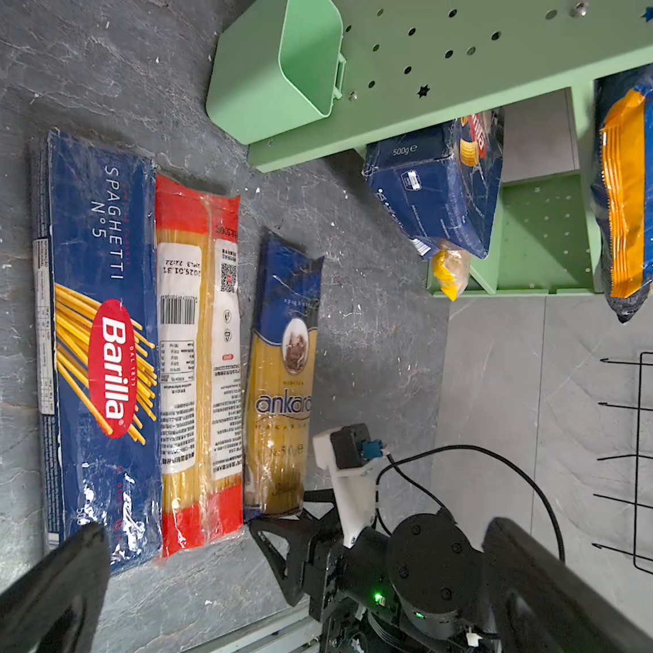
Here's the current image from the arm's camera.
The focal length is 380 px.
[request] relative position of the yellow spaghetti pack at pixel 194,218 wrt fingertips in gripper coords
[reply] 3 inches left, then 1 inch up, then 10 inches forward.
[request] Left or right: where is the blue Barilla spaghetti pack at pixel 91,182 relative to the jaws?
[reply] Left.
[request] Before grasping, in my camera's picture, do I need to go up or down to point straight at the blue Barilla spaghetti pack at pixel 91,182?
[reply] Up.
